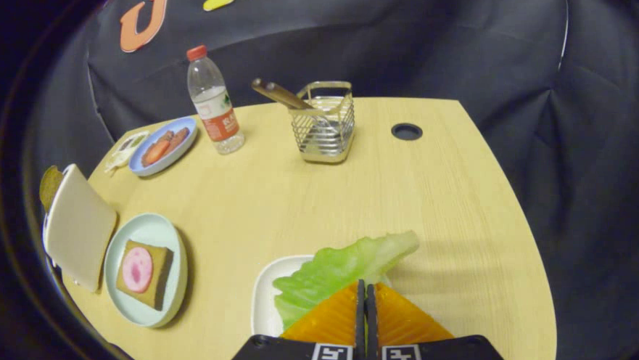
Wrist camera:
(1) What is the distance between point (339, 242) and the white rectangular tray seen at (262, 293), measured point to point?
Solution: About 0.107m.
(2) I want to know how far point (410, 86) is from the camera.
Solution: About 0.579m.
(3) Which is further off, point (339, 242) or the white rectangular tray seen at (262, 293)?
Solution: Point (339, 242).
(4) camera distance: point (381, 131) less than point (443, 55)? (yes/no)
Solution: Yes.
